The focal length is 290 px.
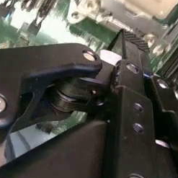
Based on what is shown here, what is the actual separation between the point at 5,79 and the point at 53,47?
0.031 meters

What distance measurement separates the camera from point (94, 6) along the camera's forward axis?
0.585 feet

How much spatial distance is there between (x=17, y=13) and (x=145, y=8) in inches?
3.11

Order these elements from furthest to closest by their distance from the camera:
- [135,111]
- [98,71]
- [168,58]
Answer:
[168,58] > [98,71] > [135,111]

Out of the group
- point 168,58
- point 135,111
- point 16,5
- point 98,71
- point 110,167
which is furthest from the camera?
point 168,58

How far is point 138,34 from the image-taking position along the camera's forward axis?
0.190m

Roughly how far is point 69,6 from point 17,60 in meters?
0.103

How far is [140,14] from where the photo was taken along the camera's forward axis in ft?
0.587

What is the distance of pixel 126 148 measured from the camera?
0.074m

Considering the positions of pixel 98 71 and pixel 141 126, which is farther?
pixel 98 71

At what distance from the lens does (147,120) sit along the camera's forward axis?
0.298 feet

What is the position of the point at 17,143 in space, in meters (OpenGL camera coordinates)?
(-0.061, -0.047, -0.256)

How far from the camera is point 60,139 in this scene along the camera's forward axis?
79 mm

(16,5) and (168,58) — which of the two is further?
(168,58)

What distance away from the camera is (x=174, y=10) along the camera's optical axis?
178mm

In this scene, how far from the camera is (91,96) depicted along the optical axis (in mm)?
116

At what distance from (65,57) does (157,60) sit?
0.114 meters

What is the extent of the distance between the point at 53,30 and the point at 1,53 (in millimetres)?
107

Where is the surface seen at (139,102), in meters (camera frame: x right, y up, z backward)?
(0.017, -0.005, -0.099)

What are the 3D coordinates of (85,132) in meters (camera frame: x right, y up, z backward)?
(-0.001, -0.012, -0.084)

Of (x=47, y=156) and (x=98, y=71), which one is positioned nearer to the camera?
(x=47, y=156)

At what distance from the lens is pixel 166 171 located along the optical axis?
84mm
